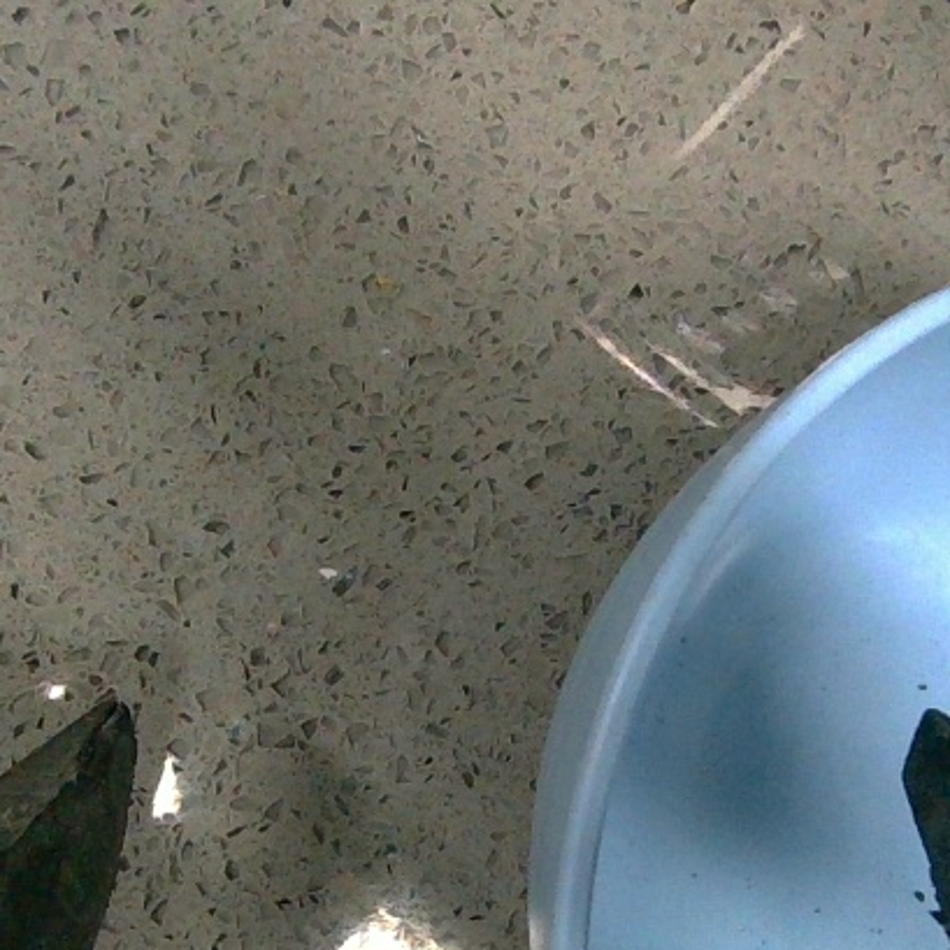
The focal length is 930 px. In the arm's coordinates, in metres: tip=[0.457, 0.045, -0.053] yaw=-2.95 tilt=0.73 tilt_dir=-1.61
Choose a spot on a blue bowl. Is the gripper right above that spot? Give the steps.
Blue bowl: pixel (932, 533)
Spot straight below the gripper: (518, 739)
Error right in the picture: about 0.069 m
Error up in the picture: about 0.031 m
Picture right, in the arm's axes = (cos(yaw), sin(yaw)) = (cos(-2.95), sin(-2.95)) = (-0.982, -0.190)
Picture up, in the arm's axes = (-sin(yaw), cos(yaw)) = (0.190, -0.982)
Move = error right * picture right + error up * picture up = 0.069 * (-0.982, -0.190) + 0.031 * (0.190, -0.982) = (-0.062, -0.044) m
New position = tip + move = (0.457, 0.045) + (-0.062, -0.044) = (0.395, 0.001) m
Distance to move = sqrt((-0.062)^2 + (-0.044)^2) = 0.076 m
Lined up (within 0.02 m)? 0.076 >= 0.02, so no
